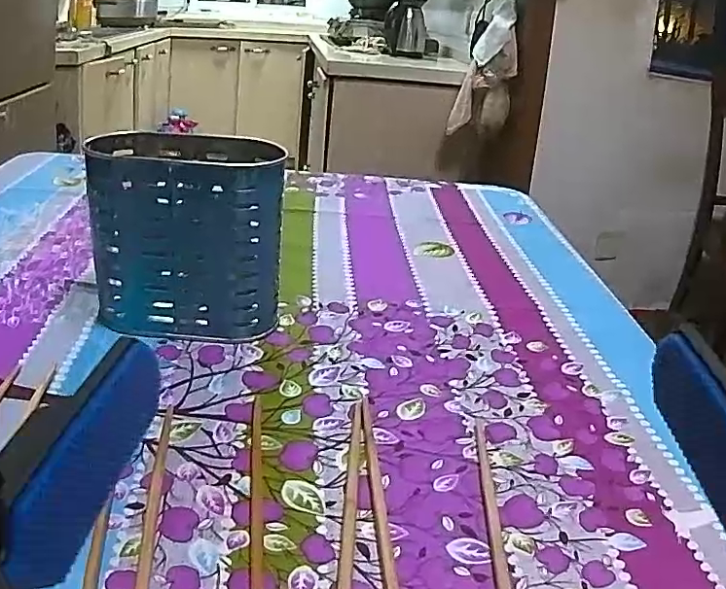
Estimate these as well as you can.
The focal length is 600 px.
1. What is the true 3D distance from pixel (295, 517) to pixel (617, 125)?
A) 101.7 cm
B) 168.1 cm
B)
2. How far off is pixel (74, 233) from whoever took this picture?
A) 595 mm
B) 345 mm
A)
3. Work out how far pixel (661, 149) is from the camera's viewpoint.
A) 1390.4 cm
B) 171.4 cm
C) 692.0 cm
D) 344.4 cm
B)
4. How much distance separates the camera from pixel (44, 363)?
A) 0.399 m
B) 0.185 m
A)
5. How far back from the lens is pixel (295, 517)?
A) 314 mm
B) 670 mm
A)
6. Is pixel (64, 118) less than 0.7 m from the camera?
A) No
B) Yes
A)
